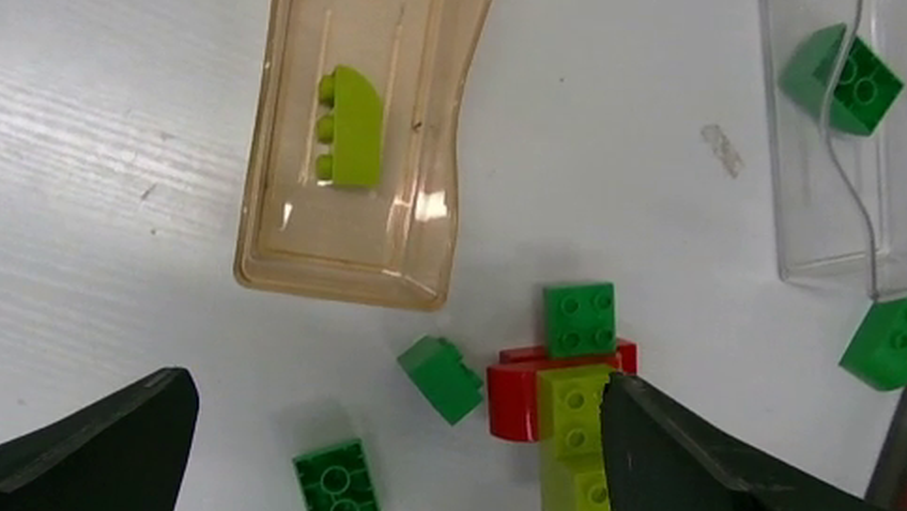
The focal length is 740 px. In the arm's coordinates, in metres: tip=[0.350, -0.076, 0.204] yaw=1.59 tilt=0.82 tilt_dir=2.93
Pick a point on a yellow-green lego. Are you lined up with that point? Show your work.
Yellow-green lego: pixel (352, 126)
Spot straight below the gripper: (297, 306)
Offset right in the image ≈ 0.018 m
Offset up in the image ≈ 0.076 m
Image right, in the arm's axes = (cos(yaw), sin(yaw)) = (cos(1.59), sin(1.59)) = (-0.019, 1.000)
Image up, in the arm's axes = (-sin(yaw), cos(yaw)) = (-1.000, -0.019)
Move = offset right × image right + offset up × image up = 0.018 × (-0.019, 1.000) + 0.076 × (-1.000, -0.019) = (-0.076, 0.017) m
Goal = tip + move = (0.350, -0.076) + (-0.076, 0.017) = (0.274, -0.059) m
Length of the move = √((-0.076)² + 0.017²) = 0.078 m
Lined up (within 0.02 m)? 0.078 ≥ 0.02, so no
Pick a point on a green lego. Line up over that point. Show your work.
Green lego: pixel (898, 333)
Spot straight below the gripper: (297, 306)
Offset right in the image ≈ 0.309 m
Offset up in the image ≈ -0.015 m
Image right, in the arm's axes = (cos(yaw), sin(yaw)) = (cos(1.59), sin(1.59)) = (-0.019, 1.000)
Image up, in the arm's axes = (-sin(yaw), cos(yaw)) = (-1.000, -0.019)
Move = offset right × image right + offset up × image up = 0.309 × (-0.019, 1.000) + (-0.015) × (-1.000, -0.019) = (0.009, 0.309) m
Goal = tip + move = (0.350, -0.076) + (0.009, 0.309) = (0.359, 0.233) m
Length of the move = √(0.009² + 0.309²) = 0.309 m
Lined up before moving (within 0.02 m)? 0.309 ≥ 0.02, so no
